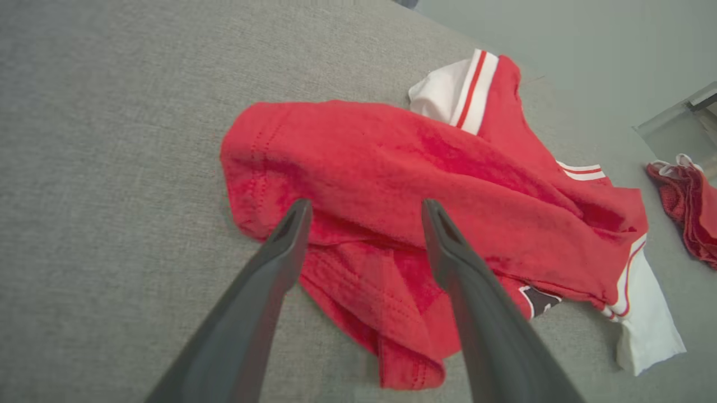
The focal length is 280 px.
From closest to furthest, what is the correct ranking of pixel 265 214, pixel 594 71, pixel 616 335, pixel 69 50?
1. pixel 265 214
2. pixel 69 50
3. pixel 616 335
4. pixel 594 71

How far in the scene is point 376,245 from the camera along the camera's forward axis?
0.472 feet

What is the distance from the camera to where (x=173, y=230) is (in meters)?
0.134

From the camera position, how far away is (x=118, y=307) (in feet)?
0.379

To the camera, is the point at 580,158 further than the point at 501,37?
No

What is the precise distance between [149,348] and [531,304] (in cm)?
20.9

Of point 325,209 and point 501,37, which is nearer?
point 325,209

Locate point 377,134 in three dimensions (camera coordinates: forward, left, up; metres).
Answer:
(0.133, -0.010, 0.028)

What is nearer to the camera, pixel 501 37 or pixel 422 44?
pixel 422 44

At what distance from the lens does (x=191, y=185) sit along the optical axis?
144mm

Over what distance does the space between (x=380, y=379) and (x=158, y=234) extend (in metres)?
0.129

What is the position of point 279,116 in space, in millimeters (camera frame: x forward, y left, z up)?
(123, 36, 35)

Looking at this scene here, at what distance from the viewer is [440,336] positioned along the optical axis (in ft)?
0.487

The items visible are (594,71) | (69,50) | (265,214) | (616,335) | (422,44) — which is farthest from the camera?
(594,71)

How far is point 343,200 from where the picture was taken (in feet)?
0.413

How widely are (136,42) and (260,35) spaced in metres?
0.083

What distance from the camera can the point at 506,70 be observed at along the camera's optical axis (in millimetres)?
179

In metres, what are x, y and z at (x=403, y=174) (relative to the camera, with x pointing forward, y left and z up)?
(0.130, -0.021, 0.009)

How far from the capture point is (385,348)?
0.432 feet

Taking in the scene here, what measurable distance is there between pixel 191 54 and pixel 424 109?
160mm

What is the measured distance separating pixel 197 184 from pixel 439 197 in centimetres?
12.9

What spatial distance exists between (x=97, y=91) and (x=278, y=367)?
0.178 m

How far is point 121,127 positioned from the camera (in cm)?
14.2
